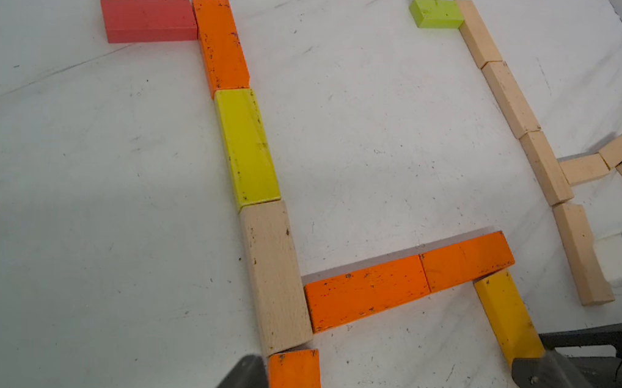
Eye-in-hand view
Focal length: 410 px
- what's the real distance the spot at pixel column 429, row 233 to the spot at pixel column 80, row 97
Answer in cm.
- That's roughly 26.9 cm.
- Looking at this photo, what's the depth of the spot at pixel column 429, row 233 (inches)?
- Approximately 13.3 in.
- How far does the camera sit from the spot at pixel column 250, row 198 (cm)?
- Looks like 29.4 cm.
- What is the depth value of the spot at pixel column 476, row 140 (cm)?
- Maybe 39.1 cm.
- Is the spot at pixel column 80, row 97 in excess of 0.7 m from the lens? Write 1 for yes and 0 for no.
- 0
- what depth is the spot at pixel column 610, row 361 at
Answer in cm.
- 25.6 cm from the camera.
